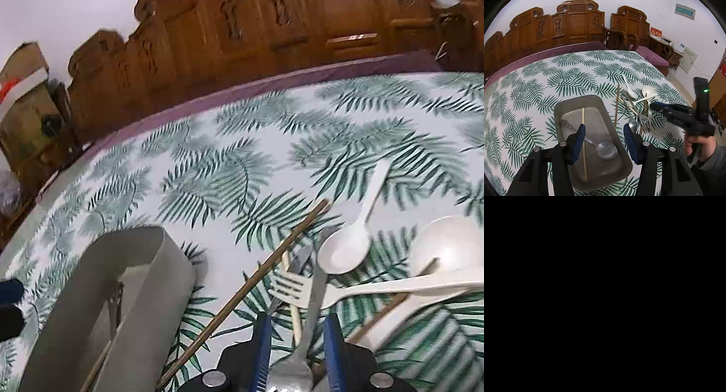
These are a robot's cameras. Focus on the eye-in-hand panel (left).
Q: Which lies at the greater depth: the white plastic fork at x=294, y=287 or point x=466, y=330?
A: white plastic fork at x=294, y=287
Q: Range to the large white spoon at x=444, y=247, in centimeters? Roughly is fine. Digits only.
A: 16
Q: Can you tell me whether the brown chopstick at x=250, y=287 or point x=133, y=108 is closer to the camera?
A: brown chopstick at x=250, y=287
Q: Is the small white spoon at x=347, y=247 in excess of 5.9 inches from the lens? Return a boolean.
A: True
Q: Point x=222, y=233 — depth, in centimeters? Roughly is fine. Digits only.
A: 29
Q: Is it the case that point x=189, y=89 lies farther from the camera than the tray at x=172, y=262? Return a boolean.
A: True
